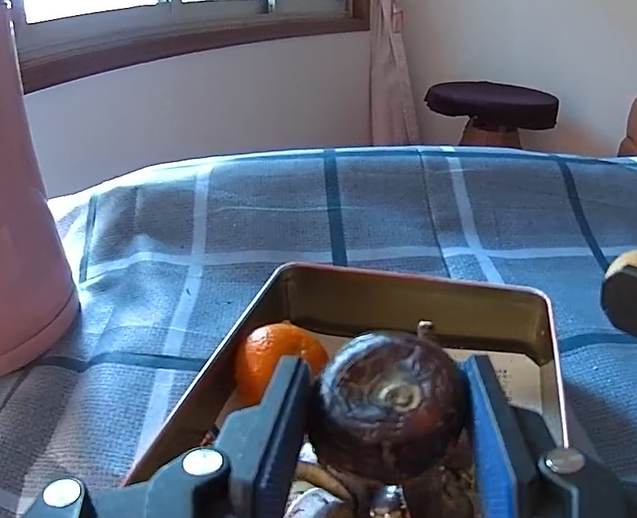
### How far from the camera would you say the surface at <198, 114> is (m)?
approx. 1.40 m

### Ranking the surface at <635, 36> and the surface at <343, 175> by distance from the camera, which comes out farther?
the surface at <635, 36>

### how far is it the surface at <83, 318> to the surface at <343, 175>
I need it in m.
approx. 0.23 m

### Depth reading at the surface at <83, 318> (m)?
approx. 0.31 m

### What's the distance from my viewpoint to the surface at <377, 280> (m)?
approx. 0.26 m

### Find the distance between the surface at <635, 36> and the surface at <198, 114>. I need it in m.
approx. 2.03 m

